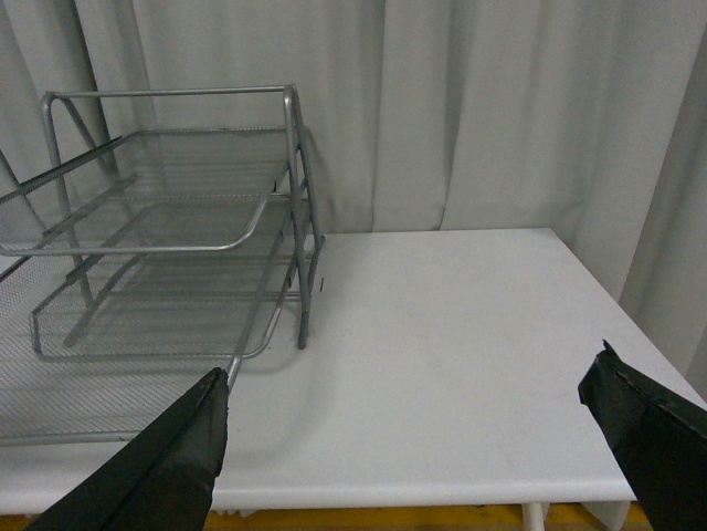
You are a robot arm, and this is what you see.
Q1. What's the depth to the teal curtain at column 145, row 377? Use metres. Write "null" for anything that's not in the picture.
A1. null

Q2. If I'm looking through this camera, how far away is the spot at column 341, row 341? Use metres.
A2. 0.504

